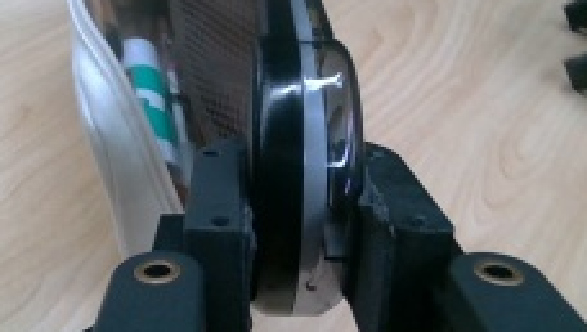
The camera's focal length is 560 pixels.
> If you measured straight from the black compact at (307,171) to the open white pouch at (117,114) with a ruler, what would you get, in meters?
~0.095 m.
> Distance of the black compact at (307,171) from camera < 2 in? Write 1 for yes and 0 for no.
0
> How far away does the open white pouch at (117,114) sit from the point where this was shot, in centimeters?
~16.4 cm.
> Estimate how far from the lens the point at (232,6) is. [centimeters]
~25.3 cm.
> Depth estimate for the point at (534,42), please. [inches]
~17.3 in.
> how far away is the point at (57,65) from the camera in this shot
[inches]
~12.6 in.
